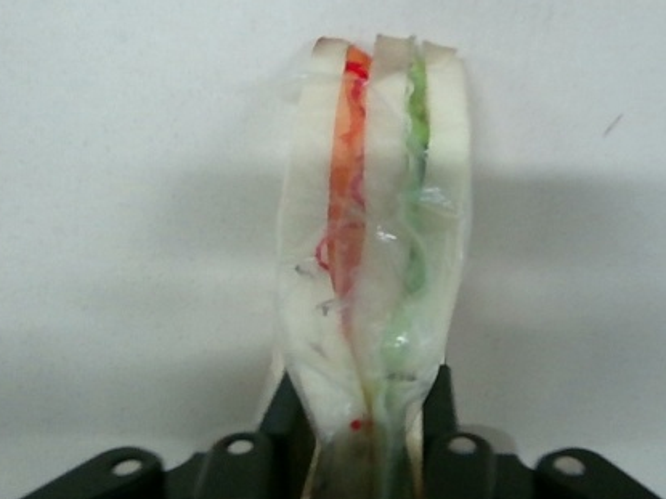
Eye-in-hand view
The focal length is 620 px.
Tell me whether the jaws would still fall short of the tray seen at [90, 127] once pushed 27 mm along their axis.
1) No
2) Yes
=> 2
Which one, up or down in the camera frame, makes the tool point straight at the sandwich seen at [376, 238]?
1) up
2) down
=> 1
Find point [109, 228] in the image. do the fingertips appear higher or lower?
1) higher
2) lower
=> 2
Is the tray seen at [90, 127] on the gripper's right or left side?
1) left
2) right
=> 1
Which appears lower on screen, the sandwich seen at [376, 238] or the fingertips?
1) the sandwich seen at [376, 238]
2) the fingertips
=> 2
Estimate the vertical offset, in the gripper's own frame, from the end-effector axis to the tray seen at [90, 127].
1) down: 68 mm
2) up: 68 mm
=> 2
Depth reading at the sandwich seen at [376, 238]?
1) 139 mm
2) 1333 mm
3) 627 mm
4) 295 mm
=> 1
